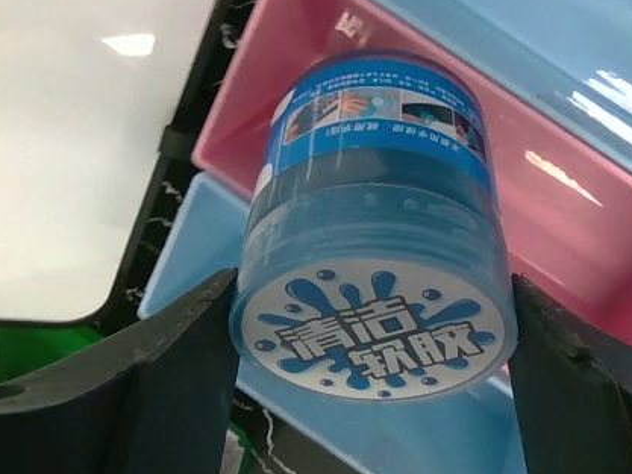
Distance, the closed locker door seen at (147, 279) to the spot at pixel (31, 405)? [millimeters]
I can't spot any closed locker door.
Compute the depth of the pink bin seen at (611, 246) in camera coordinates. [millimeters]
approximately 219mm
